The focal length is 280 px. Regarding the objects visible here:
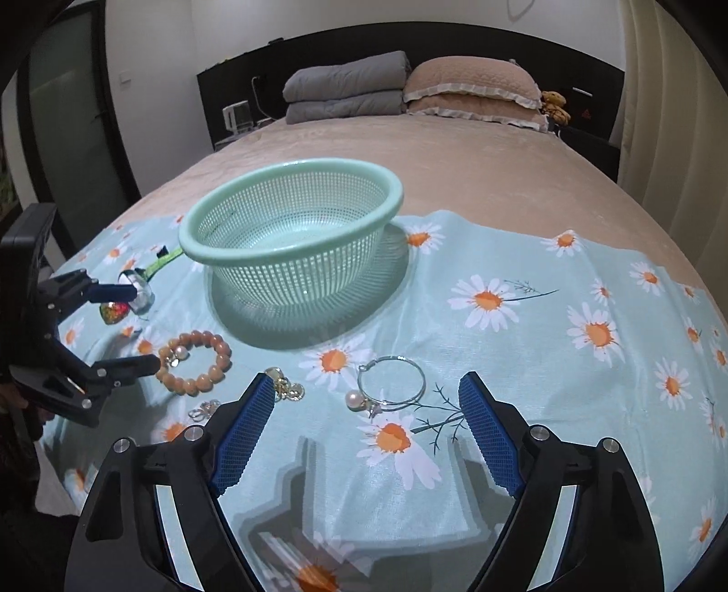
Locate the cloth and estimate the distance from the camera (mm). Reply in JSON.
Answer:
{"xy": [545, 364], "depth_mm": 168}

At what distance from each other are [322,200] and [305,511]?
318 millimetres

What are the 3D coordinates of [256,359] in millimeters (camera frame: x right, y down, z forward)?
(-84, 44, 205)

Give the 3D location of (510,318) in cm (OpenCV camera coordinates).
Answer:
(11.5, 1.1, 19.9)

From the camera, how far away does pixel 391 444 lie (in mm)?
150

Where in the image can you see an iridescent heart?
[113, 313]

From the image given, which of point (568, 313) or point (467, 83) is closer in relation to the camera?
point (568, 313)

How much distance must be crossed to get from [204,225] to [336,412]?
0.215m

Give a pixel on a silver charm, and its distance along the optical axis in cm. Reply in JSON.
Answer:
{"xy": [204, 409], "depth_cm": 16.9}

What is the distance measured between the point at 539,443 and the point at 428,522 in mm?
89

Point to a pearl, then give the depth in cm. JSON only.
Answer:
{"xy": [354, 400], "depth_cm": 17.7}

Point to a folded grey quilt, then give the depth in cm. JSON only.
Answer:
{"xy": [346, 86], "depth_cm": 103.9}

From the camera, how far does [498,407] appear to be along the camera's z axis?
8.7cm

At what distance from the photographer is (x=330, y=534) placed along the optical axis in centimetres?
11.0

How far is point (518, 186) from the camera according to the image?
0.393 metres

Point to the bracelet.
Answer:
(218, 348)

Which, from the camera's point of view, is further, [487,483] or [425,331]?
[425,331]

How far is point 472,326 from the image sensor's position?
0.201 meters

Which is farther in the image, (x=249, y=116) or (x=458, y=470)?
(x=249, y=116)

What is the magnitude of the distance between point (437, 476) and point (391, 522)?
37mm

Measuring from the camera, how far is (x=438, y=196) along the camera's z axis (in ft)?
1.184

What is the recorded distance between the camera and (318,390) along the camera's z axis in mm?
184

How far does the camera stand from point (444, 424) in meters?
0.156
